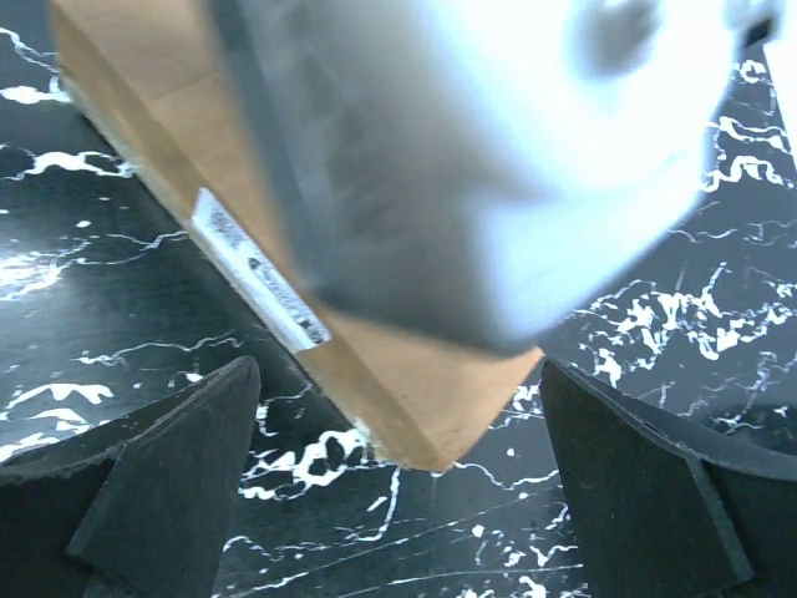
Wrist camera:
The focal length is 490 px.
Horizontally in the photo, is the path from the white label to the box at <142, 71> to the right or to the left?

left

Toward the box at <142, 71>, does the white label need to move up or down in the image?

up

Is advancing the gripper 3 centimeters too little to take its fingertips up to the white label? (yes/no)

yes

